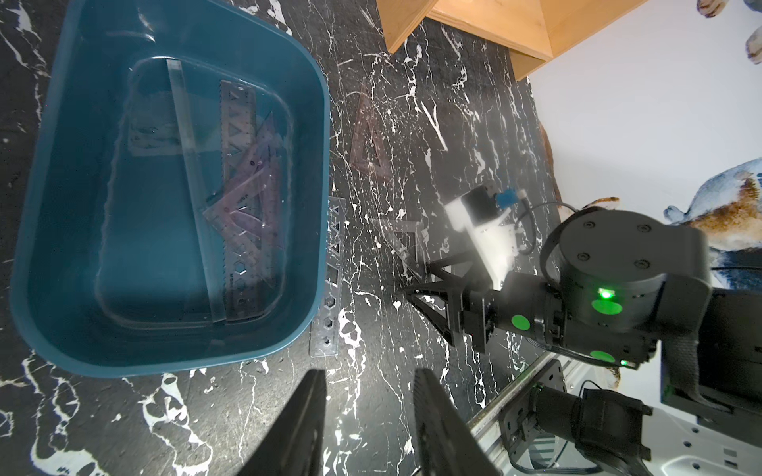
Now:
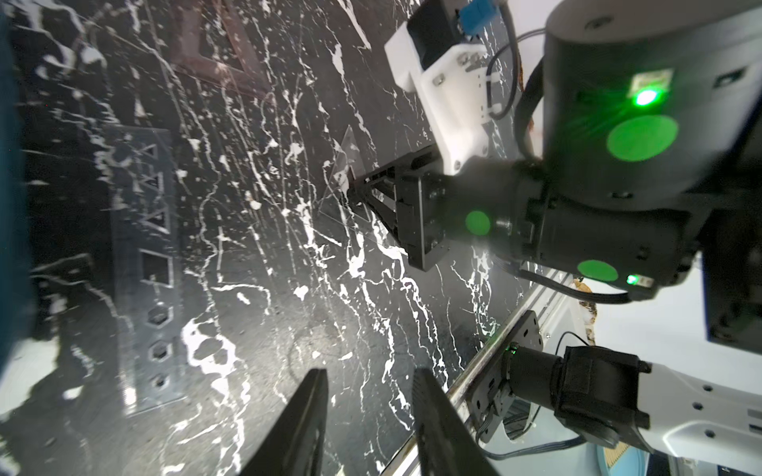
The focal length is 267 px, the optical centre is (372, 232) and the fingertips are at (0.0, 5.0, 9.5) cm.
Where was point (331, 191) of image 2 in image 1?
[419, 242]
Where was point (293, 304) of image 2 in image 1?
[392, 312]
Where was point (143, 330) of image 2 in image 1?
[323, 309]
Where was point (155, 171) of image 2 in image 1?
[337, 221]
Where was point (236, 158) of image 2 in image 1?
[372, 216]
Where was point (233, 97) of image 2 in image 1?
[373, 181]
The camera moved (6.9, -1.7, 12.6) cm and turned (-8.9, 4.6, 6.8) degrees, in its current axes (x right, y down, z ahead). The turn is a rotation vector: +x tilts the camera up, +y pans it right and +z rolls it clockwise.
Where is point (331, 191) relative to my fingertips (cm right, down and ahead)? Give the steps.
Same point in image 1: (419, 242)
Lens distortion: small
Without the rotation = (419, 242) rotated by (8.9, -4.6, -6.8) degrees = (396, 196)
Shift in x = 396 - 331 = 65 px
Pixels from centre = 396 - 372 = 24 px
Depth = (focal length × move right - pixels from centre × move ahead) / shift = (267 × 6.9 - 24 × 12.6) / 65 = (1842.3 - 302.4) / 65 = 1539.9 / 65 = 23.7 cm
Right of the camera = (x - centre x) × depth / focal length = (331 - 372) × 23.7 / 267 = -3.6 cm
Down from the camera = (y - centre y) × depth / focal length = (191 - 232) × 23.7 / 267 = -3.6 cm
From the fingertips = (right, down, depth) - fingertips = (-3.6, -3.6, 23.7) - (0.0, 5.0, 9.5) = (-3.6, -8.6, 14.2) cm
Between the fingers? no
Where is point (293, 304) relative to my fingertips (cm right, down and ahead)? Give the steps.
Same point in image 1: (392, 312)
Lens distortion: small
Without the rotation = (392, 312) rotated by (8.9, -4.6, -6.8) degrees = (377, 267)
Shift in x = 377 - 293 = 84 px
Pixels from centre = 377 - 372 = 5 px
Depth = (focal length × move right - pixels from centre × move ahead) / shift = (267 × 6.9 - 5 × 12.6) / 84 = (1842.3 - 63) / 84 = 1779.3 / 84 = 21.2 cm
Right of the camera ≈ -6.2 cm
Down from the camera ≈ 5.4 cm
From the fingertips = (right, down, depth) - fingertips = (-6.2, 5.4, 21.2) - (0.0, 5.0, 9.5) = (-6.2, 0.4, 11.7) cm
Between the fingers? no
